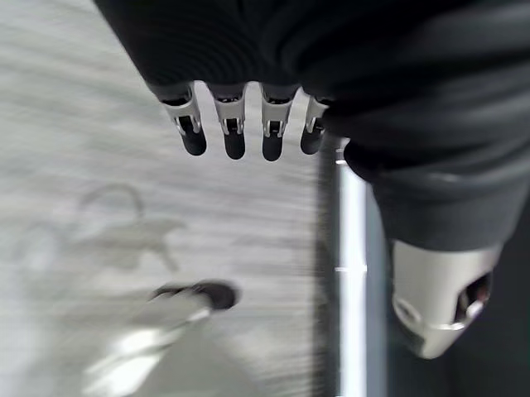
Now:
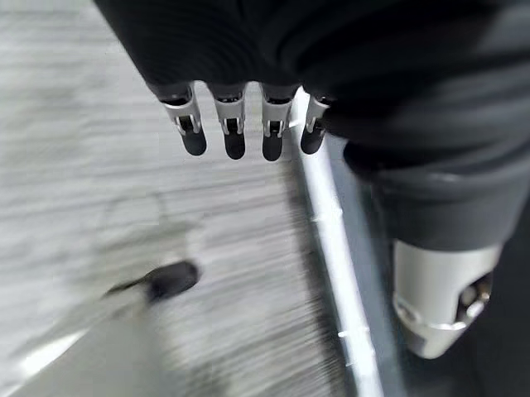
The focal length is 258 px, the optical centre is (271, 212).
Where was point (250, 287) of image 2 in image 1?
[260, 324]
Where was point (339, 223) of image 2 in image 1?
[360, 287]
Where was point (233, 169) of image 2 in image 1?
[272, 210]
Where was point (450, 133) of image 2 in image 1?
on the gripper
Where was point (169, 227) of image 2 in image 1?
[205, 247]
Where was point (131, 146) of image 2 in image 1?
[193, 170]
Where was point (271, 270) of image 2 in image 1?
[282, 312]
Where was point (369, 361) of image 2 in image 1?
out of view
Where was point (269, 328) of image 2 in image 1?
[267, 370]
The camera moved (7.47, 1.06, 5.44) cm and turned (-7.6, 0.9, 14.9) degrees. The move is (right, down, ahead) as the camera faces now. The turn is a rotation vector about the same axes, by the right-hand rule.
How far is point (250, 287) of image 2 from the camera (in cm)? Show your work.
Match in image 1: (260, 324)
Lens distortion: small
With the camera's turn undone = (260, 324) rotated by (7.6, -0.9, -14.9) degrees = (280, 285)
Shift in x = 280 - 250 = 30 px
Pixels from centre = 280 - 271 = 9 px
Depth = (focal length × move right - pixels from centre × move ahead) / shift = (258 × 7.47 - 9 × 5.44) / 30 = (1927.26 - 48.96) / 30 = 1878.3 / 30 = 62.6 cm
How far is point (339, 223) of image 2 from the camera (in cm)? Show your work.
Match in image 1: (360, 287)
Lens distortion: small
With the camera's turn undone = (360, 287) rotated by (7.6, -0.9, -14.9) degrees = (365, 227)
Shift in x = 365 - 339 = 26 px
Pixels from centre = 365 - 271 = 94 px
Depth = (focal length × move right - pixels from centre × move ahead) / shift = (258 × 7.47 - 94 × 5.44) / 26 = (1927.26 - 511.36) / 26 = 1415.9 / 26 = 54.5 cm
